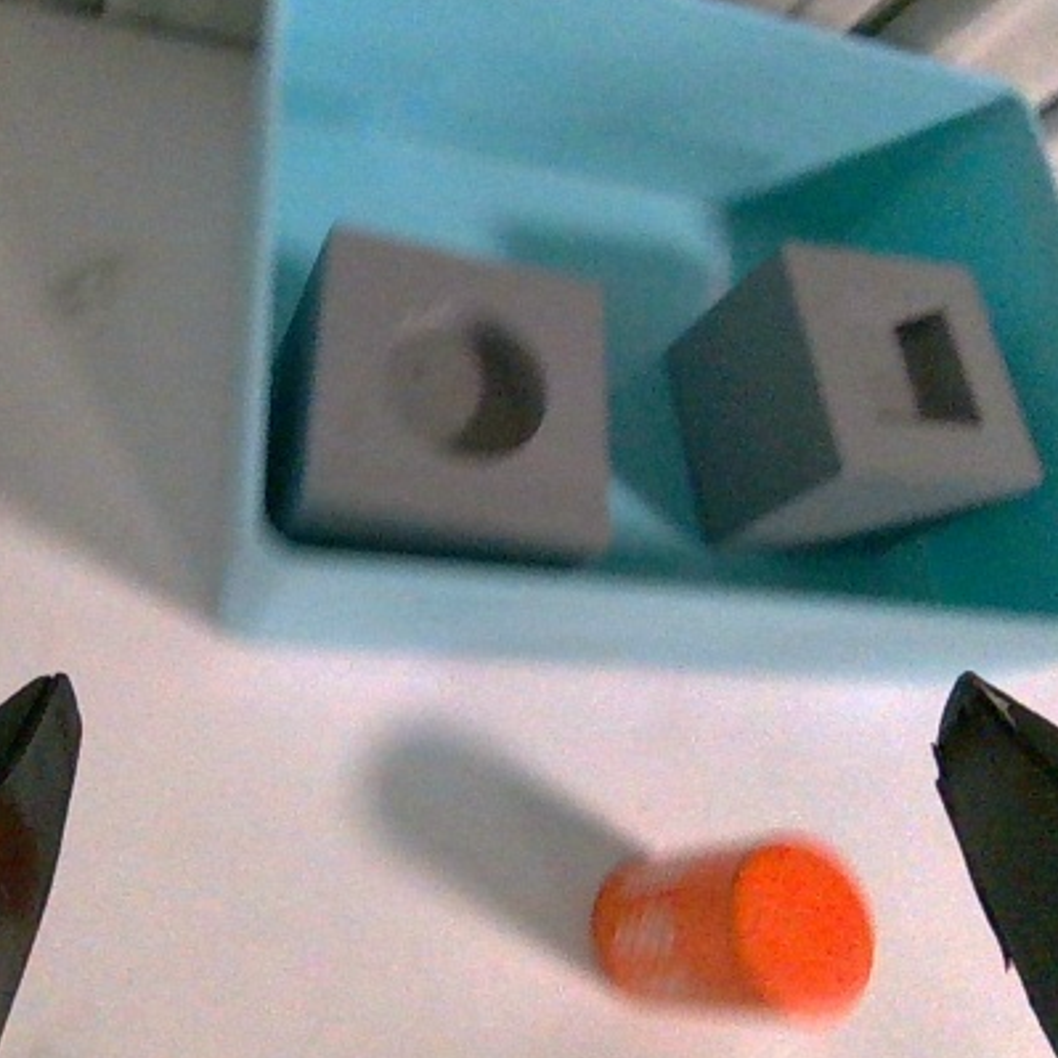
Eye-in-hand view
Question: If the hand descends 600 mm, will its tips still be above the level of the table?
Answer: No.

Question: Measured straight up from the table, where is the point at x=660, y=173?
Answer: 18 mm.

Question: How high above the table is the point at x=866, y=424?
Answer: 82 mm.

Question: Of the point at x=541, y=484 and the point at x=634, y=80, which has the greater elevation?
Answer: The point at x=541, y=484.

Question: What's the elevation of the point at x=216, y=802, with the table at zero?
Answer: 0 mm.

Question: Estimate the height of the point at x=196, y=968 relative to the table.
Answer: 0 mm.

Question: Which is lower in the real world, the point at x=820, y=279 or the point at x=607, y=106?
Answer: The point at x=607, y=106.

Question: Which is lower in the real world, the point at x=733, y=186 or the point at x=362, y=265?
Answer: The point at x=733, y=186.

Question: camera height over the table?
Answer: 334 mm.

